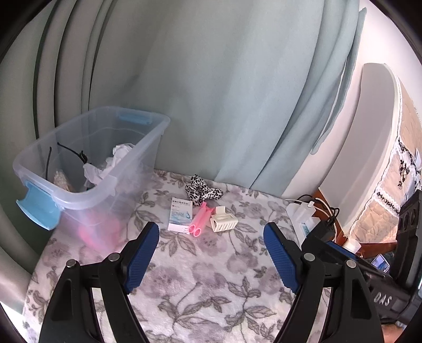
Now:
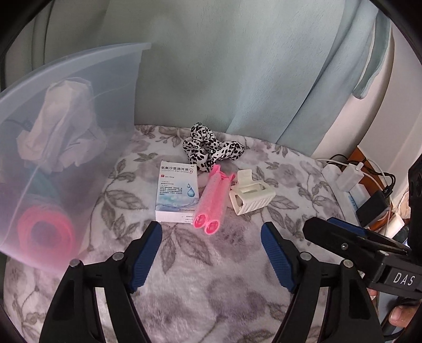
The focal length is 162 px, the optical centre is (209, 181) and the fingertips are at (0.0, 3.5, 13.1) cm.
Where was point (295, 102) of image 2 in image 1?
[262, 161]
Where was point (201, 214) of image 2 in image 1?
[192, 225]
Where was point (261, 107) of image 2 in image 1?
[238, 164]
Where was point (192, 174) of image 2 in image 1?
[189, 206]
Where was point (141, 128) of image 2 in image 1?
[158, 171]
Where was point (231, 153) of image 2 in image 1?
[214, 196]
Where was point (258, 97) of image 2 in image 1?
[236, 157]
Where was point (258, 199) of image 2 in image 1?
[226, 223]
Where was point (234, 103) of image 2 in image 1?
[220, 161]
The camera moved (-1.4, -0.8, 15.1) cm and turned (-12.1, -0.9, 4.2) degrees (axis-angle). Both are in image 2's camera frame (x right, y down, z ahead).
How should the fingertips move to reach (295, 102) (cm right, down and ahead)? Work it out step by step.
In image 1: (262, 161)
Lens distortion: too large to triangulate
Depth by eye ≈ 22.4 cm
Right of the camera ≈ 14.6 cm
Down from the camera ≈ -13.4 cm
From the fingertips = (right, down, depth) − fingertips = (14.6, -13.4, 22.4) − (0.0, 3.5, 13.1) = (14.6, -16.9, 9.3) cm
Would closing now pinch that exact spot? no
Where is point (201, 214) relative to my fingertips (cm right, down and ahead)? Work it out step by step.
In image 1: (192, 225)
Lens distortion: too large to triangulate
Depth by eye ≈ 13.6 cm
Right of the camera = (x − centre x) × depth ÷ focal length = (201 − 209) × 13.6 ÷ 162 = -0.7 cm
Down from the camera = (y − centre y) × depth ÷ focal length = (214 − 181) × 13.6 ÷ 162 = 2.8 cm
From the fingertips = (right, down, depth) − fingertips = (-0.7, 2.8, 13.6) − (0.0, 3.5, 13.1) = (-0.7, -0.7, 0.5) cm
Would closing now pinch that exact spot? maybe
